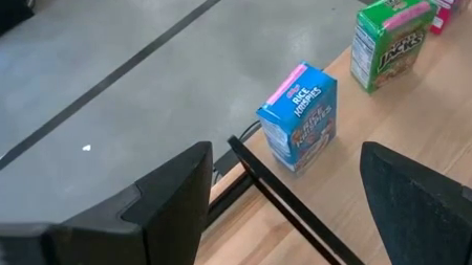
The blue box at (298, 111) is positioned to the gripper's right.
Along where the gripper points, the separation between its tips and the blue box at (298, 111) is 19 cm.
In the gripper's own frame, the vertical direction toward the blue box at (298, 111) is down.
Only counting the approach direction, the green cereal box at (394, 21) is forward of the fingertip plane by 26 cm.
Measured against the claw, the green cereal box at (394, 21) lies right.
